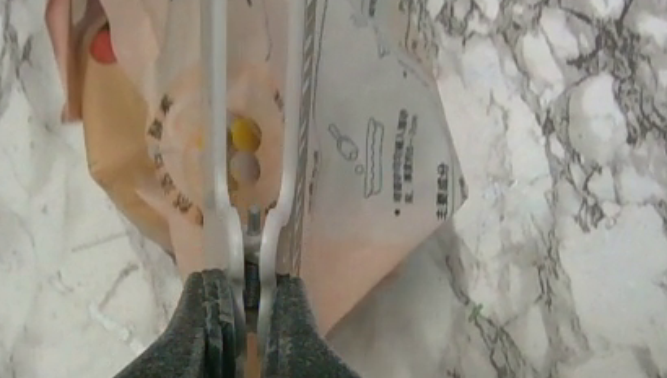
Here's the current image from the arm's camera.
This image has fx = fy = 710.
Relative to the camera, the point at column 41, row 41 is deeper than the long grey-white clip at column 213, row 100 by 22.2 cm.
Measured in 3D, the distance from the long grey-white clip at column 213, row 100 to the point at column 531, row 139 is 19.8 cm.
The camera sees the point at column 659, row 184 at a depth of 29.5 cm.
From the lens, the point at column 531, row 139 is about 30.9 cm away.
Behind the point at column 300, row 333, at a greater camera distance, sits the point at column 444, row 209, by 12.6 cm.
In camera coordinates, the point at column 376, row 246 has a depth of 22.6 cm.
